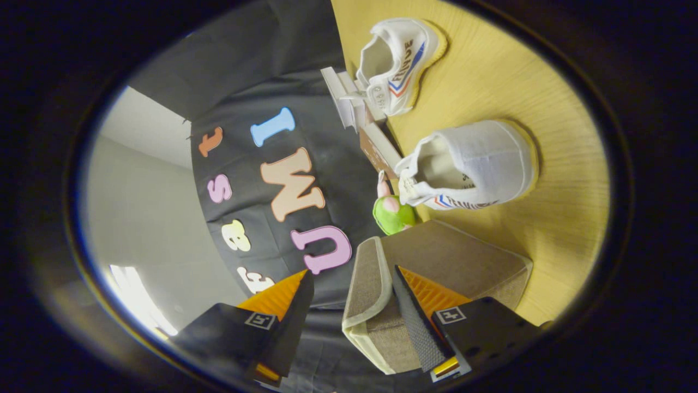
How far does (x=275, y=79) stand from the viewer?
2.522 feet

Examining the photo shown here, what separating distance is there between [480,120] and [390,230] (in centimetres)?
39.3

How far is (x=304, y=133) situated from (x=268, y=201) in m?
0.475

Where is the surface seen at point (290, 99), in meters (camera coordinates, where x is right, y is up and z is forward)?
(-0.355, 0.691, 0.821)

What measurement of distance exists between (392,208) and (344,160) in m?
0.532

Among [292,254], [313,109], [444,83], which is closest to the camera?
[444,83]

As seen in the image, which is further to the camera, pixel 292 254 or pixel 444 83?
pixel 292 254

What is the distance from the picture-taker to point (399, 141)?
390 millimetres

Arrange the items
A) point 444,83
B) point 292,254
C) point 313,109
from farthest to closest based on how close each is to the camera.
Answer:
point 292,254, point 313,109, point 444,83

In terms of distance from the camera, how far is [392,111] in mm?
241

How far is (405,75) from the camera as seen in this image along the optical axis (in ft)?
0.474

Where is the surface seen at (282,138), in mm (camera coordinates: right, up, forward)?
(-387, 415, 883)

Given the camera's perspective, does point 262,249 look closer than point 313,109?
No

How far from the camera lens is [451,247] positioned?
0.213 metres

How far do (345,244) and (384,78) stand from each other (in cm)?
89.4

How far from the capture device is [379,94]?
195 mm

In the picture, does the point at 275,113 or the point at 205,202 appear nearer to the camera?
the point at 275,113

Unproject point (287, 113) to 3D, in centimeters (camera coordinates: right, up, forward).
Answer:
(-37.2, 58.9, 84.9)

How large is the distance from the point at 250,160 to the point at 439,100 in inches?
40.97

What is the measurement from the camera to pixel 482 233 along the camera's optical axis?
19.4cm

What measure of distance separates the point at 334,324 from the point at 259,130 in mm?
1418

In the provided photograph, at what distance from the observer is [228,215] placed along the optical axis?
97.4 cm

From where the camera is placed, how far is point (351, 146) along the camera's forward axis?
2.836 ft
